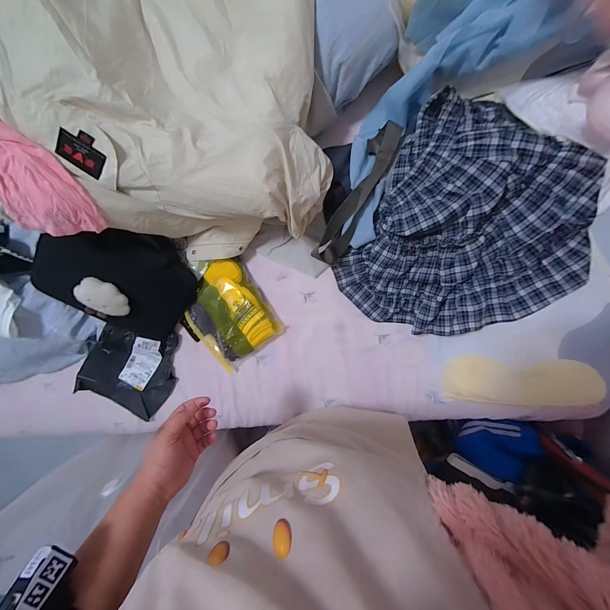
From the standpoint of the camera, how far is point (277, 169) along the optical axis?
486 millimetres

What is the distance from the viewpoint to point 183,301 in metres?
0.700

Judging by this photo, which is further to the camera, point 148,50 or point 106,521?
point 148,50

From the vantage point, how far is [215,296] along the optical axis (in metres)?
0.680

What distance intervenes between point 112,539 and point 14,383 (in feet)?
2.801

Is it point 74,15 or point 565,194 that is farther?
point 565,194

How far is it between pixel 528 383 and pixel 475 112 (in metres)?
0.533

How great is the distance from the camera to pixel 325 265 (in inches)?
27.08

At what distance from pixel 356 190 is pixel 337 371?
0.437 metres

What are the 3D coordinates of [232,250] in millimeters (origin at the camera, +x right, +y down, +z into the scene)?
(-174, -132, 657)

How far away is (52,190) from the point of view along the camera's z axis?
17.23 inches

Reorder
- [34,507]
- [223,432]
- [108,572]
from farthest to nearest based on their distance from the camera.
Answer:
[223,432], [34,507], [108,572]

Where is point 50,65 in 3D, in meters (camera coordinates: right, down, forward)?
(-0.362, -0.340, 0.389)

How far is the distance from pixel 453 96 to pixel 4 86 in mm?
718

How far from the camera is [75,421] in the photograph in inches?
32.44

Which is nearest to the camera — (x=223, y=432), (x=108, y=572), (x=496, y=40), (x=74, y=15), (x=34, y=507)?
(x=108, y=572)

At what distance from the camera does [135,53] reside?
452 millimetres

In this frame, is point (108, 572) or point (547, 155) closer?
point (108, 572)

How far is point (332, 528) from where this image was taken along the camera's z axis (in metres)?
0.205

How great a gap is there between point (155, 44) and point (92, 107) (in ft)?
0.541

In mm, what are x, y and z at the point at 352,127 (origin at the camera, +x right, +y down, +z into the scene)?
(118, -439, 677)

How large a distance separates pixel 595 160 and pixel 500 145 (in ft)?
0.468

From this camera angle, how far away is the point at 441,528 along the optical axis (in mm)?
184
